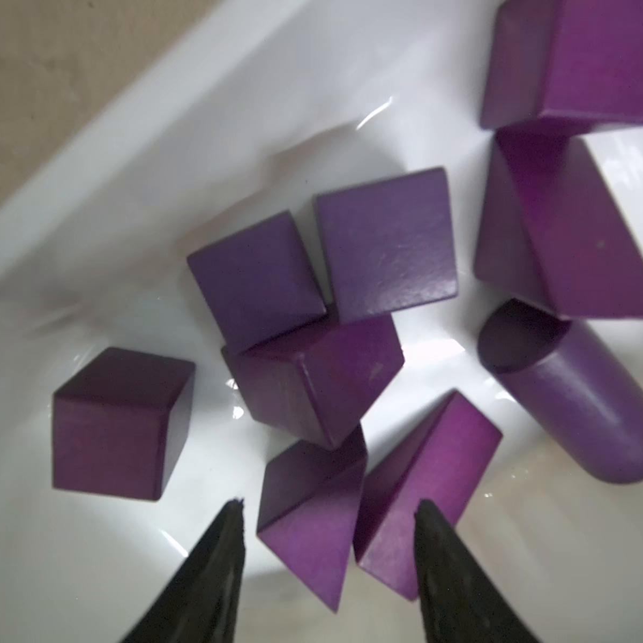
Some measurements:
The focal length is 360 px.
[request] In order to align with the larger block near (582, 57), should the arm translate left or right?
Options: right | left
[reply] right
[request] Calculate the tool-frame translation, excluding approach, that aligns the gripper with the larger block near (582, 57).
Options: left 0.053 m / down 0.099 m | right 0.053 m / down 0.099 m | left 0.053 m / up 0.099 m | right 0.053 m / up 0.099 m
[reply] right 0.053 m / up 0.099 m
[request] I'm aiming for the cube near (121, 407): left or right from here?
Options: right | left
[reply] left
